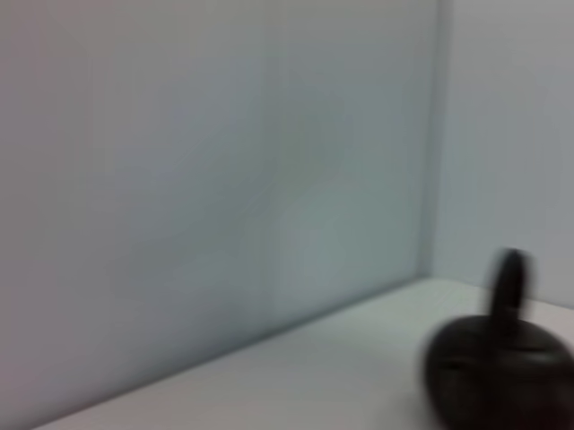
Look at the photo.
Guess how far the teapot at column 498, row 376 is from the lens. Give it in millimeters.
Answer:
about 413 millimeters
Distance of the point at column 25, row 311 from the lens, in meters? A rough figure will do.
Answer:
about 0.43 meters
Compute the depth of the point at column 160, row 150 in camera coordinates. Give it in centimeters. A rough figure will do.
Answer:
about 51 centimeters
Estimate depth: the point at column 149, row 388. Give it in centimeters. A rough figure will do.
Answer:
about 51 centimeters
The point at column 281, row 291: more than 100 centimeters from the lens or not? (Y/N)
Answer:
N
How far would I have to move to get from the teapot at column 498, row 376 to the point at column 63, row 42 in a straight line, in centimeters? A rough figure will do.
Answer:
about 42 centimeters
